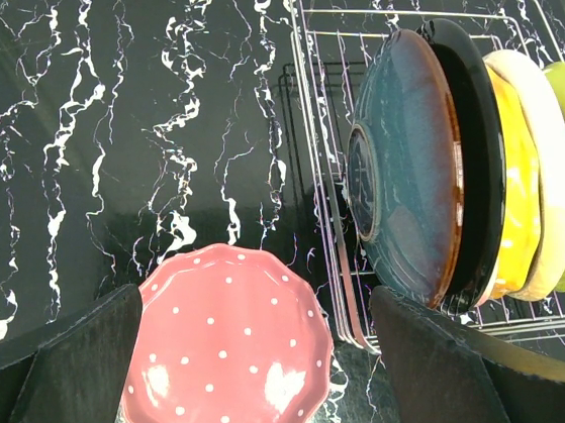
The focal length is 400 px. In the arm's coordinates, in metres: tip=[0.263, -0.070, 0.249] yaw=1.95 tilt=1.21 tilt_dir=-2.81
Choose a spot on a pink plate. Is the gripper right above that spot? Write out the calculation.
Pink plate: pixel (227, 379)
Going straight down, the gripper lands at: (230, 348)
Error right in the picture ~ -0.001 m
Error up in the picture ~ -0.027 m
Picture right, in the arm's axes = (cos(yaw), sin(yaw)) = (cos(1.95), sin(1.95)) = (-0.370, 0.929)
Picture up, in the arm's axes = (-sin(yaw), cos(yaw)) = (-0.929, -0.370)
Move = error right * picture right + error up * picture up = -0.001 * (-0.370, 0.929) + (-0.027) * (-0.929, -0.370) = (0.025, 0.009) m
Goal = tip + move = (0.263, -0.070) + (0.025, 0.009) = (0.288, -0.061) m
Distance to move = sqrt(0.025**2 + 0.009**2) = 0.027 m
Lined up (within 0.02 m)? 0.027 >= 0.02, so no
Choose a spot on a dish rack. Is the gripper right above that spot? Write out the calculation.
Dish rack: pixel (331, 58)
Going straight down, the gripper lands at: (230, 348)
Error right in the picture ~ 0.113 m
Error up in the picture ~ 0.361 m
Picture right, in the arm's axes = (cos(yaw), sin(yaw)) = (cos(1.95), sin(1.95)) = (-0.370, 0.929)
Picture up, in the arm's axes = (-sin(yaw), cos(yaw)) = (-0.929, -0.370)
Move = error right * picture right + error up * picture up = 0.113 * (-0.370, 0.929) + 0.361 * (-0.929, -0.370) = (-0.377, -0.029) m
Goal = tip + move = (0.263, -0.070) + (-0.377, -0.029) = (-0.114, -0.099) m
Distance to move = sqrt((-0.377)**2 + (-0.029)**2) = 0.378 m
Lined up (within 0.02 m)? 0.378 >= 0.02, so no
